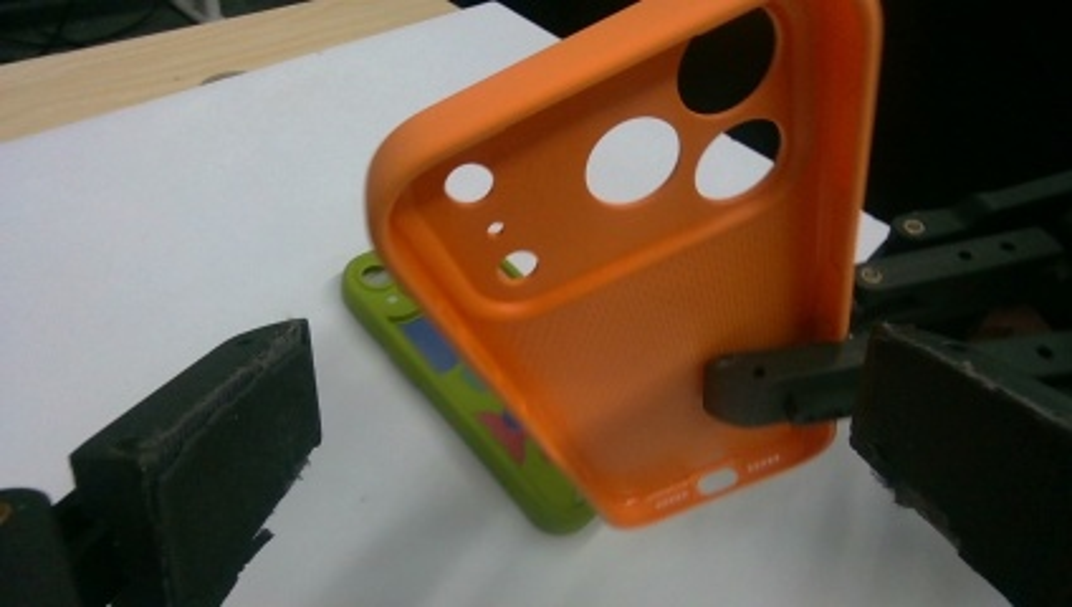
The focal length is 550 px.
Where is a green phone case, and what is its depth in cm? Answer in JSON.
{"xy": [549, 499], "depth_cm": 19.6}
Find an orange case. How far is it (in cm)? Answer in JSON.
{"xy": [678, 279], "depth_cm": 11.0}
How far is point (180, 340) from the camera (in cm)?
21.2
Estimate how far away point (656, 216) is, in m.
0.100
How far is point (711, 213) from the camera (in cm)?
10.3
